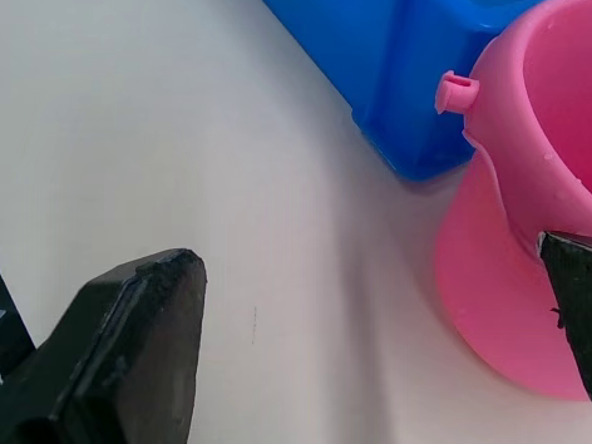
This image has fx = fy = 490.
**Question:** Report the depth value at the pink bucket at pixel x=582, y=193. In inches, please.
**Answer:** 3.9 in, roughly.

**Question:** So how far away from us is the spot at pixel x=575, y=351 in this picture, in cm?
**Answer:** It's 8.3 cm away.

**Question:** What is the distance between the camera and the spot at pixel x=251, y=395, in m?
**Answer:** It's roughly 0.166 m from the lens.

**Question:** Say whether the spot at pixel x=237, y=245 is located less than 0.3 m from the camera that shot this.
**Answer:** Yes

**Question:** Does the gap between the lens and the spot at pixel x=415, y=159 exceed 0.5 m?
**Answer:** No

